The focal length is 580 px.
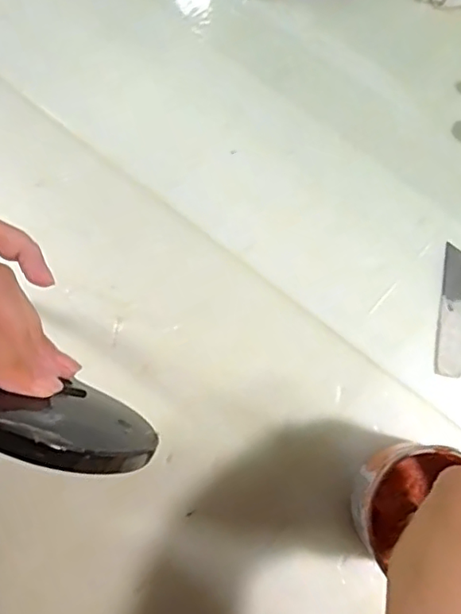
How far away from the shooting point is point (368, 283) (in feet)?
1.470

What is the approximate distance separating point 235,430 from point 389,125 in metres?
0.278

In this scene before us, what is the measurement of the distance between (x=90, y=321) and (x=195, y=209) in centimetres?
11.9

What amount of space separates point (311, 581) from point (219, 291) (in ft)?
0.706

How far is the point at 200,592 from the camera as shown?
0.416 metres

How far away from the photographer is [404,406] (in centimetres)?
42.9

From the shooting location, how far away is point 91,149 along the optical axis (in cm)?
48.2

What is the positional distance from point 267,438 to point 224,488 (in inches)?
1.80

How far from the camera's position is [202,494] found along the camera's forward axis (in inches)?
16.84

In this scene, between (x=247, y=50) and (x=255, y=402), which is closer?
(x=255, y=402)

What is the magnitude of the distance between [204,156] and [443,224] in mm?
202

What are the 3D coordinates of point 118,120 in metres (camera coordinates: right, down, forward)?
(-0.095, -0.157, 0.484)

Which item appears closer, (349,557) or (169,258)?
(349,557)

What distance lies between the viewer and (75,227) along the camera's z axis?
469 millimetres

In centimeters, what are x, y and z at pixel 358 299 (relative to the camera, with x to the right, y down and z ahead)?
(9.9, -0.6, 44.6)

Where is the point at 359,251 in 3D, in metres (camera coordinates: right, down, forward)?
(0.102, -0.044, 0.453)

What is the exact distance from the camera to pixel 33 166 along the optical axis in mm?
476

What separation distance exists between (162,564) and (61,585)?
6.8 cm

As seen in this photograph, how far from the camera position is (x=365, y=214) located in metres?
0.457

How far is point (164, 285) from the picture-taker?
0.457 m

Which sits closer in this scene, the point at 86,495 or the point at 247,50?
the point at 86,495
